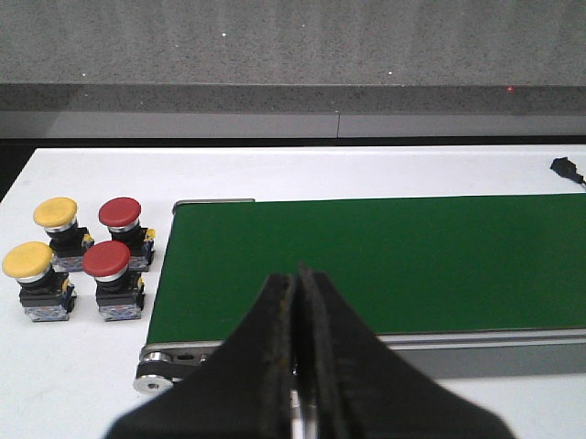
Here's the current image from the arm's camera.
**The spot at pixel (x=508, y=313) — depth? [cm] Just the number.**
34.9

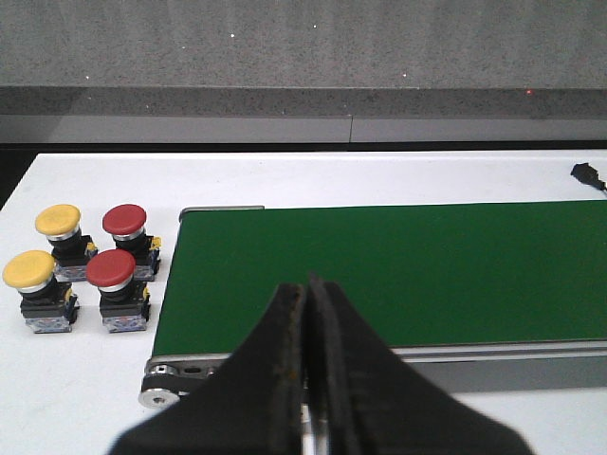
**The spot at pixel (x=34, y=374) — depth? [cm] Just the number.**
38.6

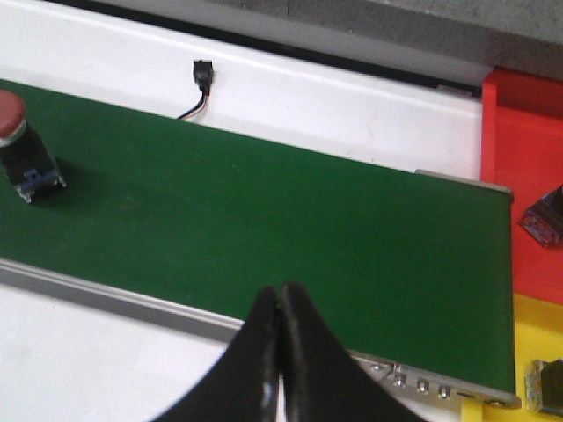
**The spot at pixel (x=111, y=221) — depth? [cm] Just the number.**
31.5

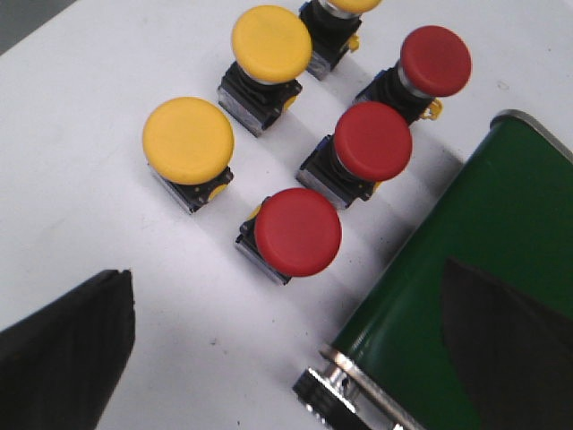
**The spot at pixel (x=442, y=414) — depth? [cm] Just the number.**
18.8

